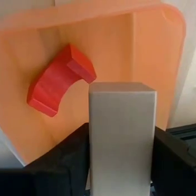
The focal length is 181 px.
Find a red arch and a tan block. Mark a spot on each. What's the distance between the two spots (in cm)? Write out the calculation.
Red arch: at (60, 78), depth ≈ 16.8 cm
Tan block: at (122, 112), depth ≈ 7.9 cm
Gap in the image plane ≈ 5.4 cm
Depth gap = 16.8 - 7.9 = 8.9 cm
Total distance = √(gap in the image plane² + depth gap²) = √(5.4² + 8.9²) = 10.4 cm
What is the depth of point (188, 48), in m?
0.198
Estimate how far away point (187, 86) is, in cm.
23.5
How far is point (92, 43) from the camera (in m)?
0.171
